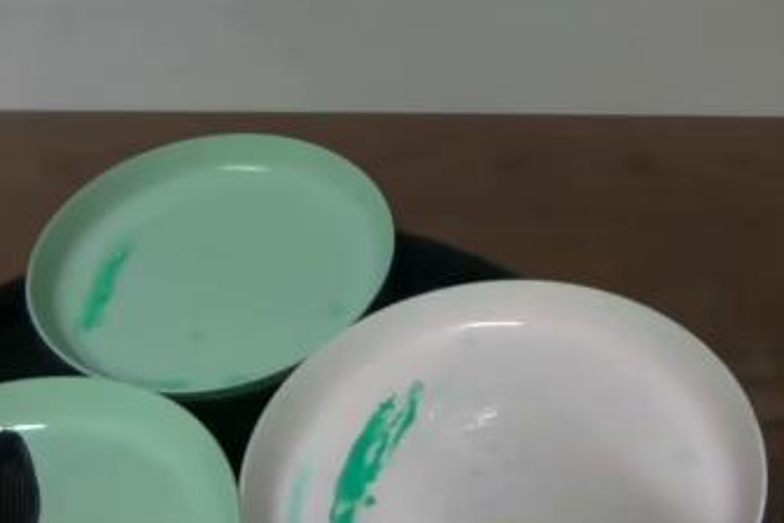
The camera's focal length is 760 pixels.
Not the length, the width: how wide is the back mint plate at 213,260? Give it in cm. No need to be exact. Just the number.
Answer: 18
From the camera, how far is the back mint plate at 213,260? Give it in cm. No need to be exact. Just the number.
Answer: 40
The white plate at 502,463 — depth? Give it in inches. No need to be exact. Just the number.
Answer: 11
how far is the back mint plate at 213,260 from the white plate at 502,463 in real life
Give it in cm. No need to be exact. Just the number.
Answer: 19
